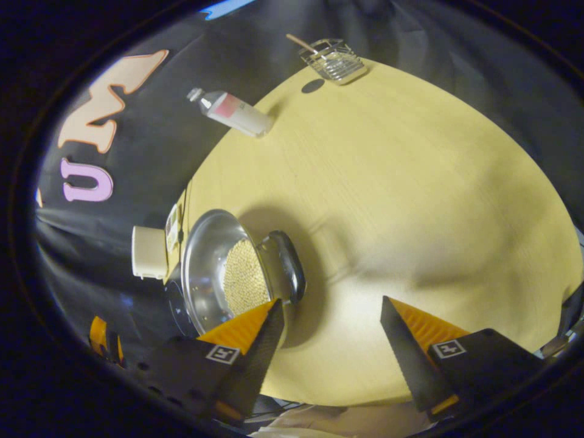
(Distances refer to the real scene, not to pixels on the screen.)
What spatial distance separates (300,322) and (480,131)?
0.36 metres

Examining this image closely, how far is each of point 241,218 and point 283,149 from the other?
0.16m

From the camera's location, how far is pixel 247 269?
309 millimetres

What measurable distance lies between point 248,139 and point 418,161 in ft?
1.24

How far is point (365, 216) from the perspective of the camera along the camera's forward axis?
20.6 cm

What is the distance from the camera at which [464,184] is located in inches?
5.33

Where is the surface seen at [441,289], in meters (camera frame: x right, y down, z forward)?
(0.138, 0.077, 0.133)

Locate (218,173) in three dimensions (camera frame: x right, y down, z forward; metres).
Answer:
(-0.201, -0.135, 0.485)

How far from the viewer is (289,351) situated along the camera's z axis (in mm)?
234

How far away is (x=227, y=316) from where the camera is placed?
12.75 inches

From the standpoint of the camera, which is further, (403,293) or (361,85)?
(361,85)

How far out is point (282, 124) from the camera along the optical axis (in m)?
0.35

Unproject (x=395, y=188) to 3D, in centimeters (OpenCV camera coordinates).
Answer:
(11.0, -3.9, 18.8)

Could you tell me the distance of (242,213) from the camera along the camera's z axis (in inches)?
14.32

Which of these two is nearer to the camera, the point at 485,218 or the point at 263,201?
the point at 485,218

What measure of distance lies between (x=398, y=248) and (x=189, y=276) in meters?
0.35

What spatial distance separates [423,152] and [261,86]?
472 millimetres

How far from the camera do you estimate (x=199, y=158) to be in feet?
1.88

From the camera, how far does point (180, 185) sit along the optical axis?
639 millimetres

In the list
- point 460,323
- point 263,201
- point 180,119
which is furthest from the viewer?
point 180,119

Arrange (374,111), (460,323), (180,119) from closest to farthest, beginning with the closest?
(460,323), (374,111), (180,119)

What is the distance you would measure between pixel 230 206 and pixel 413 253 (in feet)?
1.15

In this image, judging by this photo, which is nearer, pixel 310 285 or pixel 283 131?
pixel 310 285
